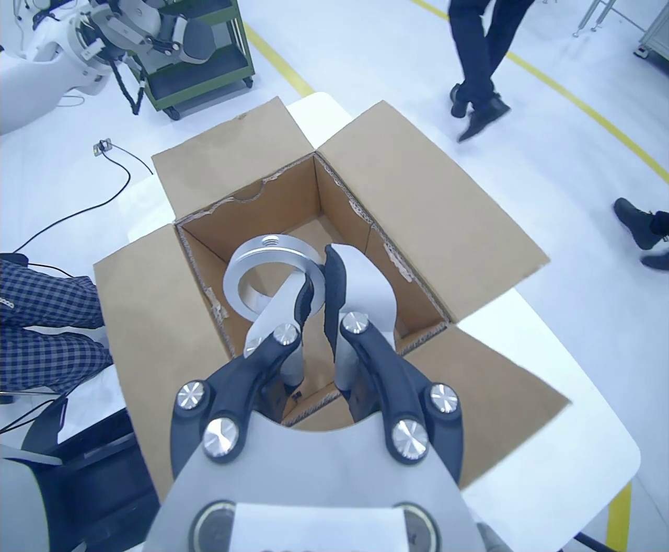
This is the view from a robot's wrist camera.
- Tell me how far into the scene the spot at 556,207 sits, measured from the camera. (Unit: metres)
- About 1.172 metres from the camera.
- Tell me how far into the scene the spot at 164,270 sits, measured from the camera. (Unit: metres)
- About 0.316 metres from the camera.
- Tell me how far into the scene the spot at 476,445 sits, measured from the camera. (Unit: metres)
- About 0.167 metres from the camera.
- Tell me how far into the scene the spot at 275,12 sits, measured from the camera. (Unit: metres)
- About 1.930 metres from the camera.
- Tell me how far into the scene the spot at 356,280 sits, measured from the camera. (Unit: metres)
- About 0.101 metres from the camera.
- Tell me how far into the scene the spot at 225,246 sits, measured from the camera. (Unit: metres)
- About 0.439 metres from the camera.
